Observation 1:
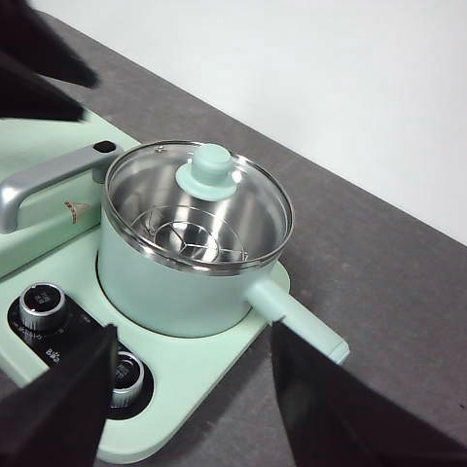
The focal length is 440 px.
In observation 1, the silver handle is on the left.
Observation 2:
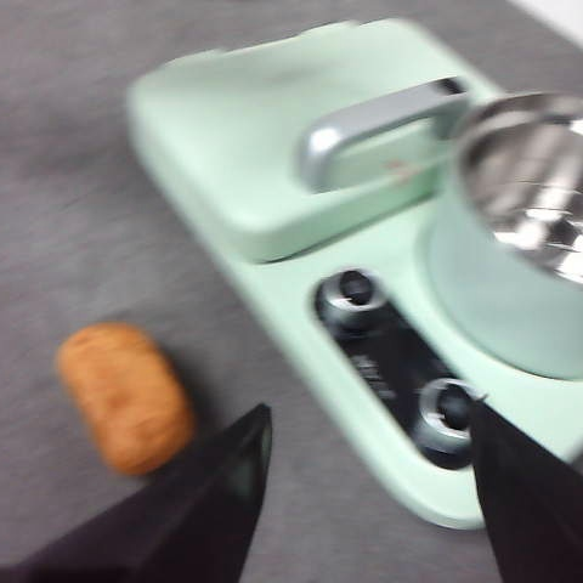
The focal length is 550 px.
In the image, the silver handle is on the right.
